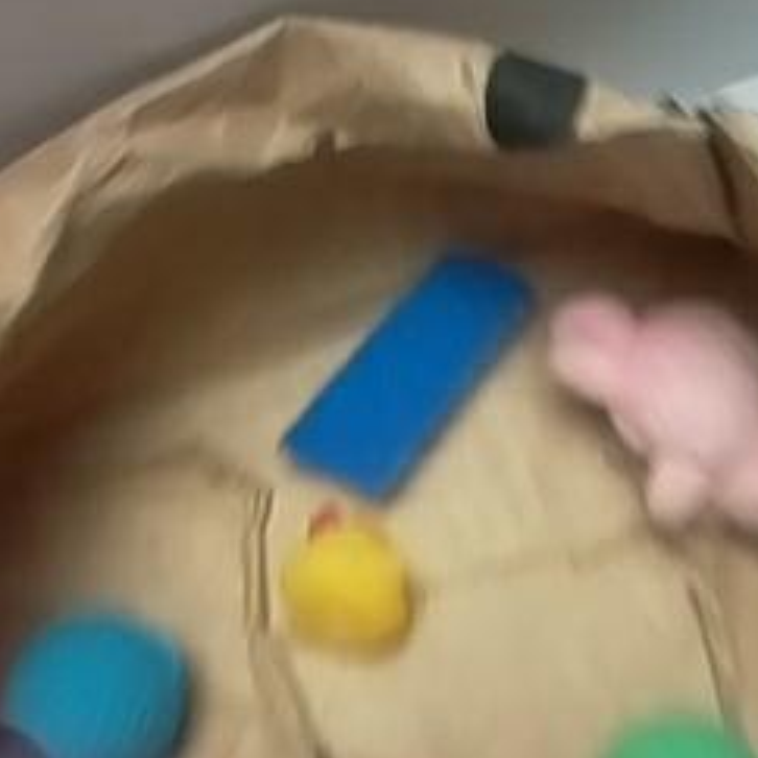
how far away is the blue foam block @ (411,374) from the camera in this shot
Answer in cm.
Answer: 26.5 centimeters
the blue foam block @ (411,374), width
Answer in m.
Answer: 0.028 meters
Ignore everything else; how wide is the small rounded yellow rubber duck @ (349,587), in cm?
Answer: 3.1 centimeters
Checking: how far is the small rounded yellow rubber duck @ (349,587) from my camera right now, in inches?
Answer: 9.8 inches
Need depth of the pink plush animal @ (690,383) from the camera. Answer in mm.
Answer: 237 millimeters
